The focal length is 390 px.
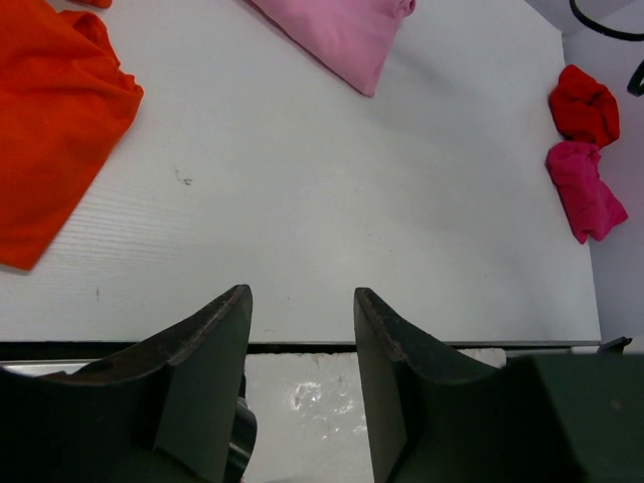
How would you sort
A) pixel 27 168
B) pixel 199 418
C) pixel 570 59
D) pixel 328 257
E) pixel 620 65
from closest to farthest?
1. pixel 199 418
2. pixel 27 168
3. pixel 328 257
4. pixel 620 65
5. pixel 570 59

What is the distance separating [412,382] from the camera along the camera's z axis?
6.6 cm

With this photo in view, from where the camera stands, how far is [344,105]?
0.468 m

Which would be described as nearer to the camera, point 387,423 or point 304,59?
point 387,423

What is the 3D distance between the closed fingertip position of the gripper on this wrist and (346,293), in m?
0.280

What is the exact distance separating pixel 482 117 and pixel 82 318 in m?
0.623

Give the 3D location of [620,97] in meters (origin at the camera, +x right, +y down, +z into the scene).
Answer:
(0.651, -0.324, 0.836)

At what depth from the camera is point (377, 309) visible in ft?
0.377

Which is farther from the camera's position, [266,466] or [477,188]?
[477,188]

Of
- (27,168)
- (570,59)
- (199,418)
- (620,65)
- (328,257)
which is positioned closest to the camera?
(199,418)

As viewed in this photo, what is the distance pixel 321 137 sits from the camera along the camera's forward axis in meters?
0.439

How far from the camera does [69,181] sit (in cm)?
27.9

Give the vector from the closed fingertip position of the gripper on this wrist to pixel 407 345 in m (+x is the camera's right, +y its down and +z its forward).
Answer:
(0.025, 0.005, -0.062)

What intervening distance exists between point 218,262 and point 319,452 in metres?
0.205

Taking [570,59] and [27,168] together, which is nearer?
[27,168]

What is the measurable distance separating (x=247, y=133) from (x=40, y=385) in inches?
14.63

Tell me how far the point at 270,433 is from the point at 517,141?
631mm

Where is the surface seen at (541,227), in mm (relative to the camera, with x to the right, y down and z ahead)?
(396, -35, 690)

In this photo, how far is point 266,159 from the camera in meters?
0.395

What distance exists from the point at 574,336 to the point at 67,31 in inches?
32.25

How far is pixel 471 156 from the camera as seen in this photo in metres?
0.600

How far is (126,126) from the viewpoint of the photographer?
11.86 inches

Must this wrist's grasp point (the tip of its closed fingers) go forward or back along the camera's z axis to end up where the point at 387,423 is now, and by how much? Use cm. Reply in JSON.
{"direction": "back", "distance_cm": 6.1}

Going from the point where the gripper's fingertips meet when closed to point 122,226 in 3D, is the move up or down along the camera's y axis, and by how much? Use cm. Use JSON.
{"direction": "up", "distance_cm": 3.4}

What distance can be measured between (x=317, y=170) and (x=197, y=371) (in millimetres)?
362

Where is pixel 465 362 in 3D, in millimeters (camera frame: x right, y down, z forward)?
(28, 22, 75)

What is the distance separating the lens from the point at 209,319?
10.6 cm
